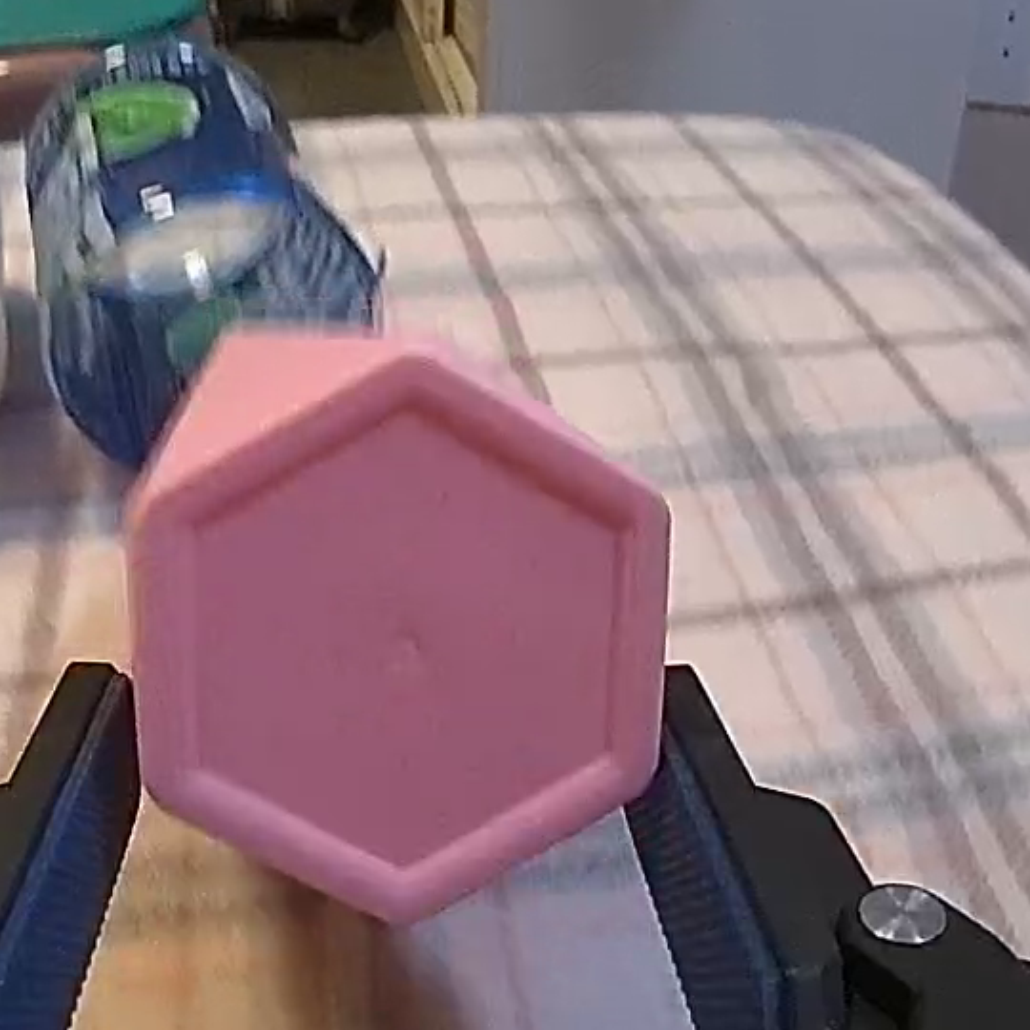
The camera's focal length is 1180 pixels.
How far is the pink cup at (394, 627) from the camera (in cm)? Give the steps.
Actual size ≈ 4.6 cm
Opposite edges: (274, 869), (515, 388)
Size in pixels = √((515 - 274)² + (869 - 388)²) = 538 px
Depth = focal length · actual size / size in pixels = 1180 · 4.6 / 538 = 10.1 cm
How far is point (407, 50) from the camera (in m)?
2.27
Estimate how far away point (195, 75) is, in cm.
27.3
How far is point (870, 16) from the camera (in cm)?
122.6
